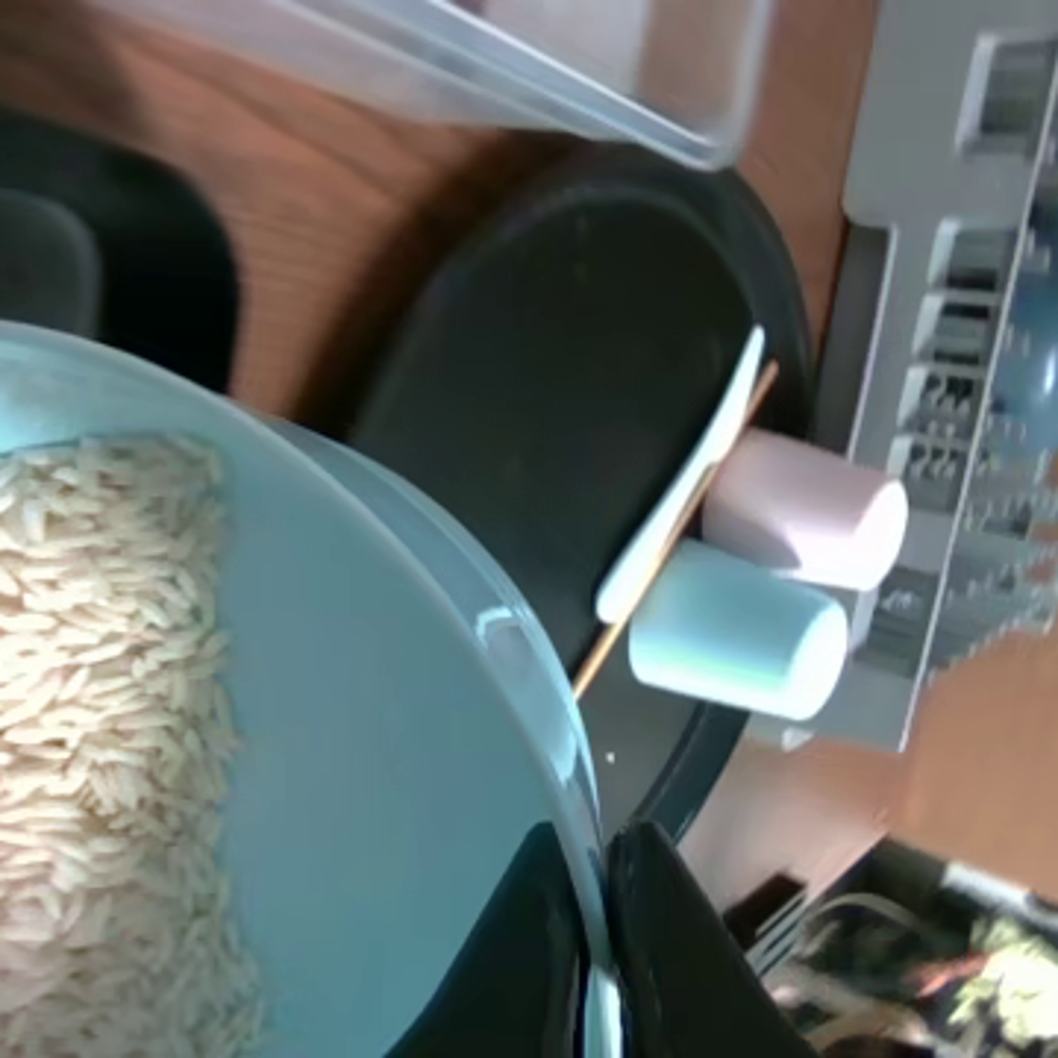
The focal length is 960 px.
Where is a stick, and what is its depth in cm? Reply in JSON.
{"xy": [771, 371], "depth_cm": 50.0}
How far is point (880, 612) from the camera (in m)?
0.552
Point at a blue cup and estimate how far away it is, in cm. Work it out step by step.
Pixel: (739, 633)
Edge pixels: (643, 601), (836, 679)
Span in pixels = √((836 - 643)² + (679 - 601)²) = 208 px
Real span ≈ 9.7 cm
Depth = focal length · real span / span in pixels = 960 · 9.7 / 208 = 44.8 cm
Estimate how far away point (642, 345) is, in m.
0.406
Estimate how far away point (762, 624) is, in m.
0.429
